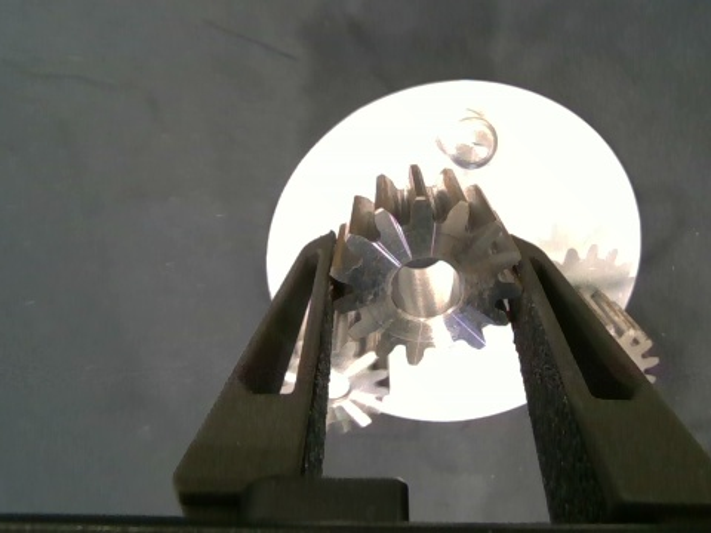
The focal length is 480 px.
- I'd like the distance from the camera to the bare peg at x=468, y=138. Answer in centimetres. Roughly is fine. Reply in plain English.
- The camera sees the bare peg at x=468, y=138 at a depth of 16 cm.
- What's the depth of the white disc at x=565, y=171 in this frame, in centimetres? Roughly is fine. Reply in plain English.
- The distance from the camera to the white disc at x=565, y=171 is 17 cm.
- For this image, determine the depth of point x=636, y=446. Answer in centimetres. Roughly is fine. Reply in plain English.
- Point x=636, y=446 sits 7 cm from the camera.
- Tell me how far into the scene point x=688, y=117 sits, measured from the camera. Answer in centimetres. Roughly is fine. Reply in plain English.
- The camera is separated from point x=688, y=117 by 16 cm.
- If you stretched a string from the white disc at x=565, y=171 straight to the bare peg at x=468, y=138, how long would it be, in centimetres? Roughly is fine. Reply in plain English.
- The direct distance between the white disc at x=565, y=171 and the bare peg at x=468, y=138 works out to 4 cm.
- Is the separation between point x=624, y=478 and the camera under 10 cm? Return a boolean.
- True
